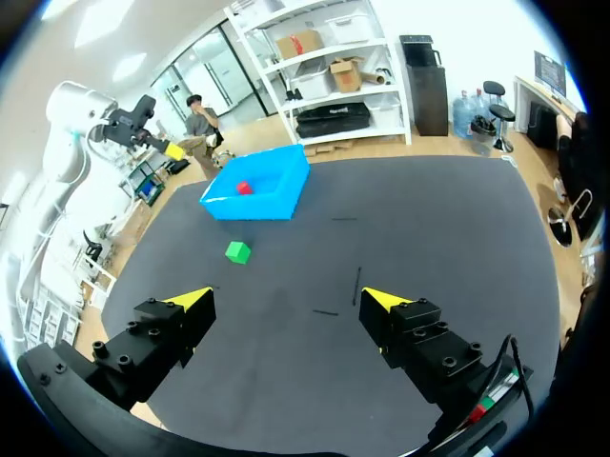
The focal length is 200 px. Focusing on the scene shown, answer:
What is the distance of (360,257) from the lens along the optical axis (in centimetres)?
28.5

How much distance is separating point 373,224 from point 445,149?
1.65 m

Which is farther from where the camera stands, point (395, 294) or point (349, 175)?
point (349, 175)

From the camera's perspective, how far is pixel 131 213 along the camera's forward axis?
2.54m

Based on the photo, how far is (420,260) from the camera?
24.1 cm

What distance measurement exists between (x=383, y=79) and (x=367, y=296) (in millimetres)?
1748

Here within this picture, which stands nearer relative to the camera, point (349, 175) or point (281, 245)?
point (281, 245)

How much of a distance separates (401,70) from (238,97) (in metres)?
3.07

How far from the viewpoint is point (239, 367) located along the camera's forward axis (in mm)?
233

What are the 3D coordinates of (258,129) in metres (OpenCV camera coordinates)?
(-0.585, -1.524, 3.062)

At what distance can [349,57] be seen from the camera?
47.21 inches

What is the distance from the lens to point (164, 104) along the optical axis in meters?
3.39

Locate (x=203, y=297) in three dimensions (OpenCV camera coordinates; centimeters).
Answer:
(-5.0, 4.1, 9.7)

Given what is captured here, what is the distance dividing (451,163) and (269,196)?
387 mm

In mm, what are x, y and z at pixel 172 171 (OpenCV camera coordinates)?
(-2647, -1090, 3711)

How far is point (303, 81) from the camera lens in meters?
1.34

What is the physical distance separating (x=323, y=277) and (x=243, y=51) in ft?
12.90

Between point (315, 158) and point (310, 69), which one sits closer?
point (310, 69)

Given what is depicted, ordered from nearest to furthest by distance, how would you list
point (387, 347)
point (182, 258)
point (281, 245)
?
point (387, 347) → point (281, 245) → point (182, 258)

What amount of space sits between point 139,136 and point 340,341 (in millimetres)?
471

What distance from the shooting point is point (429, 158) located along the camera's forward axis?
35.5cm

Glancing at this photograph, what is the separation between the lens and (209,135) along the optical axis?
87.72 inches

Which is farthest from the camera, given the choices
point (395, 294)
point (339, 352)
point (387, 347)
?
point (395, 294)
